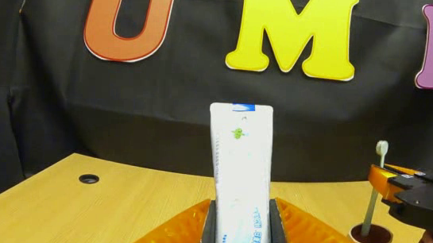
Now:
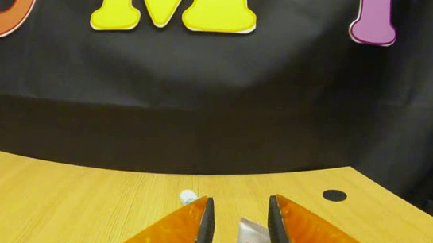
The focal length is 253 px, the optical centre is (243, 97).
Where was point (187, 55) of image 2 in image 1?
[303, 95]
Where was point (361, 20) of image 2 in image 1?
[424, 71]
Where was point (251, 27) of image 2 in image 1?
[350, 76]
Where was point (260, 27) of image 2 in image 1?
[356, 76]
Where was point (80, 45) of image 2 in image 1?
[217, 80]
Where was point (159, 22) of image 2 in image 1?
[284, 68]
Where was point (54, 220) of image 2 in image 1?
hidden
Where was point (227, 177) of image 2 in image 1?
[322, 186]
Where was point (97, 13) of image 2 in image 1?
[231, 54]
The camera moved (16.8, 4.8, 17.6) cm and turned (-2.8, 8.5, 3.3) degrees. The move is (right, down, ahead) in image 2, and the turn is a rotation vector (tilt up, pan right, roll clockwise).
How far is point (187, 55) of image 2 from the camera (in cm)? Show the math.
In image 1: (303, 95)
Lens distortion: too large to triangulate
Depth ≈ 46.9 cm
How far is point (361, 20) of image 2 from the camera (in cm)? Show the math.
In image 1: (424, 71)
Lens distortion: too large to triangulate
Depth ≈ 50.5 cm
